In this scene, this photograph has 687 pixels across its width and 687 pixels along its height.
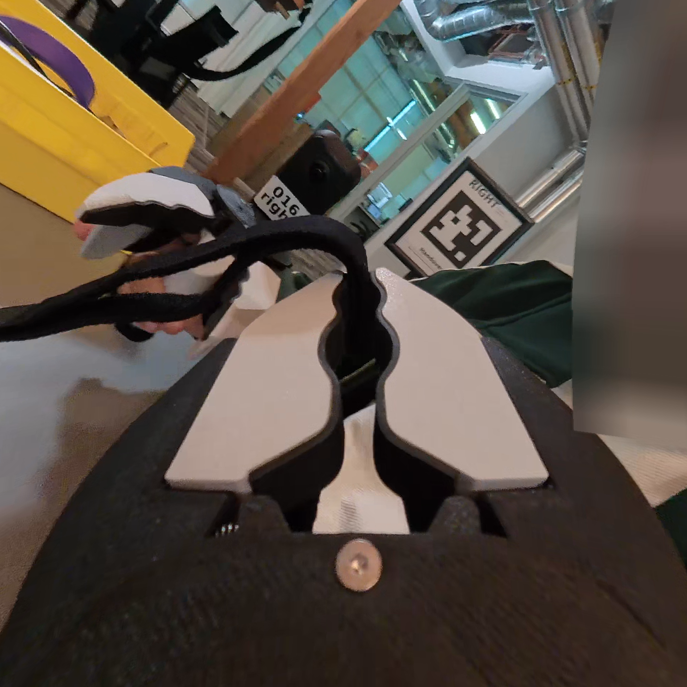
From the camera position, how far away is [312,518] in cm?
33.9

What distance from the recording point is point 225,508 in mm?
65

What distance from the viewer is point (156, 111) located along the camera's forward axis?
47.3 centimetres

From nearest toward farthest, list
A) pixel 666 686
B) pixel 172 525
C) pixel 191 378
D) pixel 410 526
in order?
pixel 666 686
pixel 172 525
pixel 191 378
pixel 410 526

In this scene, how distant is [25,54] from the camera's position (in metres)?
0.323

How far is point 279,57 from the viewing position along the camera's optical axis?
13.893 ft

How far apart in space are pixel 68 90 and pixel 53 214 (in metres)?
0.147

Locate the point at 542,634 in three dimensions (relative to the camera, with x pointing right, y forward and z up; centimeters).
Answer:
(2.3, 4.7, -3.3)

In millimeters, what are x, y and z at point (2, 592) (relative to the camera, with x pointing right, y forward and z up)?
(-142, 185, -102)

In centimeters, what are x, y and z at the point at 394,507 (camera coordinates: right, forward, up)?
(4.6, 33.8, -13.4)

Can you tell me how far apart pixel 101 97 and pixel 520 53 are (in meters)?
3.752

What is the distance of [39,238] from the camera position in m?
0.330

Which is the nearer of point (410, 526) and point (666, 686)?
point (666, 686)

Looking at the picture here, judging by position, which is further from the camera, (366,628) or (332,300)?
(332,300)

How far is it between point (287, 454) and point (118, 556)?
0.027 metres

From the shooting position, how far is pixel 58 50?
1.139 ft

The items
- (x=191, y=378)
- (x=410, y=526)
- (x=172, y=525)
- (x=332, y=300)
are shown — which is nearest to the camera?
(x=172, y=525)

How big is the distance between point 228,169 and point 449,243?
2278 millimetres

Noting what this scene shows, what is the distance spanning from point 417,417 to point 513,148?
11.449 ft

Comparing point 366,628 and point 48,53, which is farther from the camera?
point 48,53

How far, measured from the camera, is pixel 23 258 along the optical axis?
30.4cm

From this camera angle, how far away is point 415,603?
0.050m

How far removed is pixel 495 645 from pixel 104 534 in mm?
55
